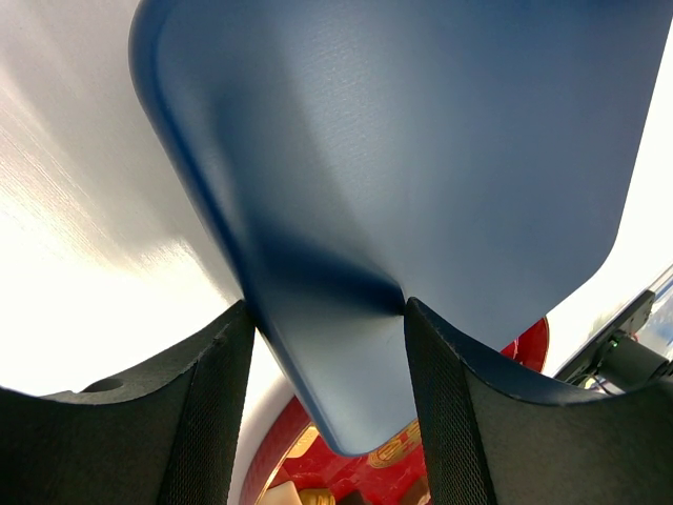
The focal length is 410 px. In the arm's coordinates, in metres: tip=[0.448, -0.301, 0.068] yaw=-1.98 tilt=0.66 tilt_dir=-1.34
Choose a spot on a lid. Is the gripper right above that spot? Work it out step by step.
Lid: at (422, 159)
Where the gripper would land: (328, 305)
Gap right in the picture ≈ 0.029 m
Gap up in the picture ≈ 0.052 m
Picture right, in the arm's axes = (cos(yaw), sin(yaw)) = (cos(-1.98), sin(-1.98)) = (-0.398, -0.917)
Picture up, in the arm's axes = (-sin(yaw), cos(yaw)) = (0.917, -0.398)
Move = gap right × picture right + gap up × picture up = 0.029 × (-0.398, -0.917) + 0.052 × (0.917, -0.398) = (0.036, -0.047) m
Target = tip + move = (0.448, -0.301) + (0.036, -0.047) = (0.484, -0.348) m
Length of the move = √(0.036² + (-0.047)²) = 0.059 m
Lined up (within 0.02 m)? 0.059 ≥ 0.02, so no
